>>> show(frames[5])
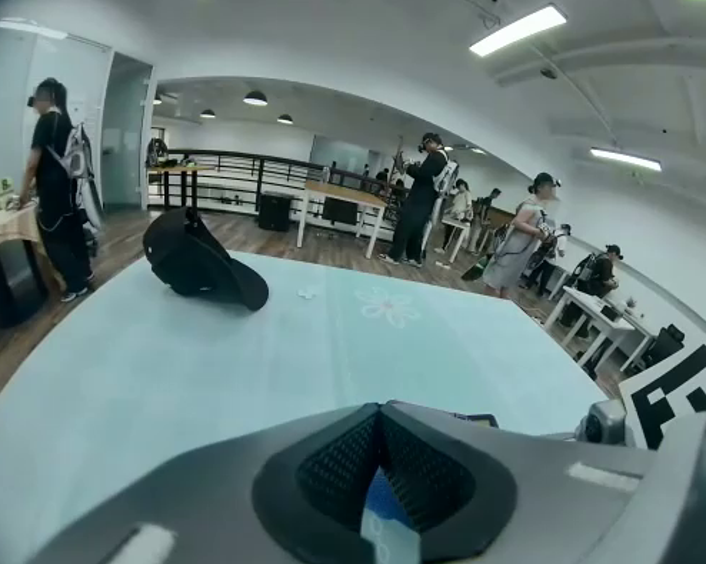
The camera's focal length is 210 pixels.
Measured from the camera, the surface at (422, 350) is 0.36 m away.
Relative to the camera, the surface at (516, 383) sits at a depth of 0.31 m.
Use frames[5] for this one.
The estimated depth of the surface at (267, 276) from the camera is 0.47 m.
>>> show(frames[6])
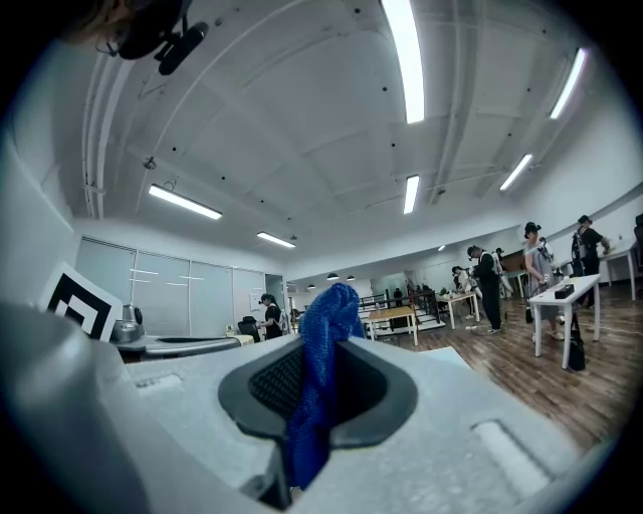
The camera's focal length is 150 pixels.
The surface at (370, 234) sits 4.36 m from the camera.
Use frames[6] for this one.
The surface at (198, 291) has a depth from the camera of 2.53 m.
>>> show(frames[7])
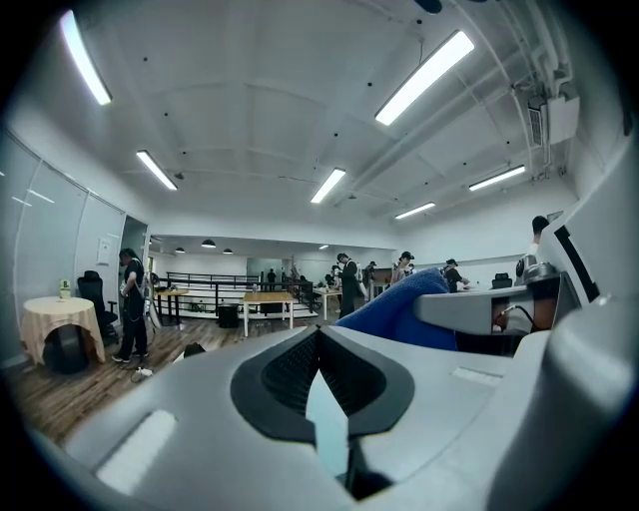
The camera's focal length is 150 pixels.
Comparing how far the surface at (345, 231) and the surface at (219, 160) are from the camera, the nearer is the surface at (219, 160).
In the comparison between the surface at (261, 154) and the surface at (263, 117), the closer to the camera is the surface at (263, 117).
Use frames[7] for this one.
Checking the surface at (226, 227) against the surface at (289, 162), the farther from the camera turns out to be the surface at (226, 227).
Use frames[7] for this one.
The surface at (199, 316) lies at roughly 2.94 m from the camera.
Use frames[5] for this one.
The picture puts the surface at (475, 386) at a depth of 0.30 m.
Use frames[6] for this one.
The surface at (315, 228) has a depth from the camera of 5.04 m.
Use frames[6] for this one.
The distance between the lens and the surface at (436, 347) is 2.14 m.
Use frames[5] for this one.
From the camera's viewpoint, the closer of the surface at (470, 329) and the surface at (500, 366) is the surface at (500, 366).
